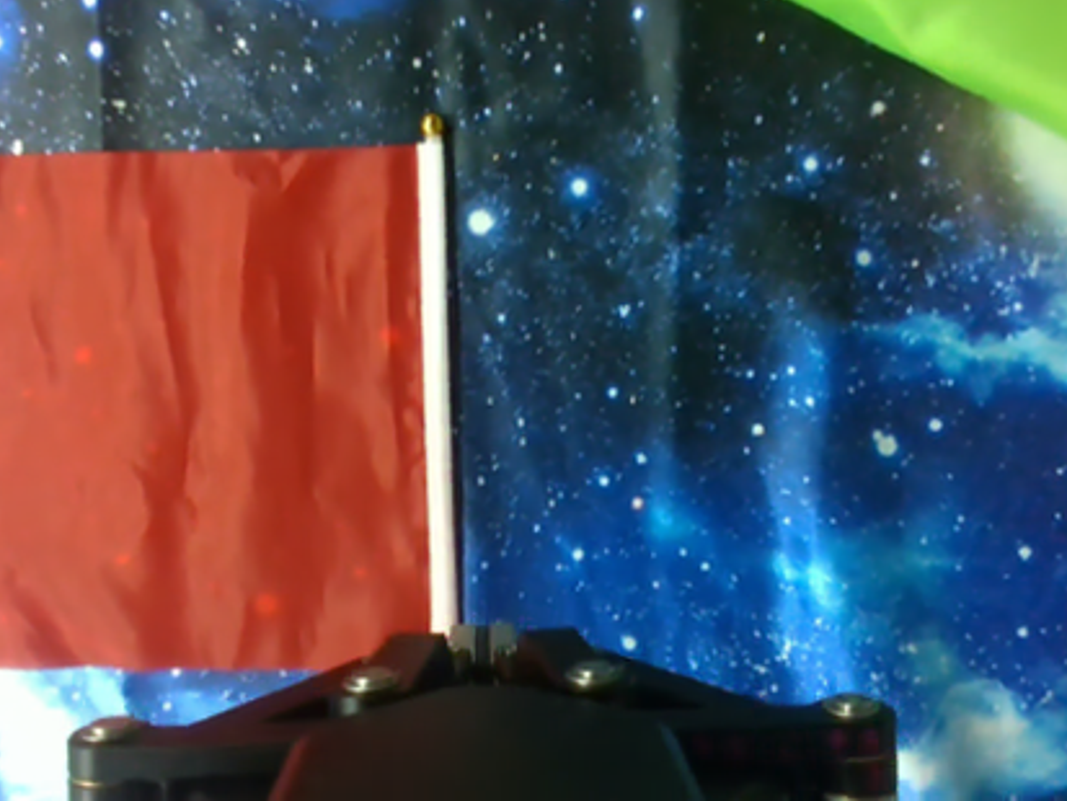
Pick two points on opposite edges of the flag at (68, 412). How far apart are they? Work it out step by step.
Actual span ~ 19.6 cm
Edges: (56, 156), (81, 665)
Apparent span = sqrt((81 - 56)**2 + (665 - 156)**2) = 510 px
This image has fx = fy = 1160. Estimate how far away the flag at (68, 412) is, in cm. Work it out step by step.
Distance from the camera = focal length * actual span / apparent span = 1160 * 19.6 / 510 = 44.6 cm
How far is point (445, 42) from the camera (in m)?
0.423
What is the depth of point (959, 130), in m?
0.411
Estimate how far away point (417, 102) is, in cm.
42.5
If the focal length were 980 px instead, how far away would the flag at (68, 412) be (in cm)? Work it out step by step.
Distance from the camera = focal length * actual span / apparent span = 980 * 19.6 / 510 = 37.7 cm
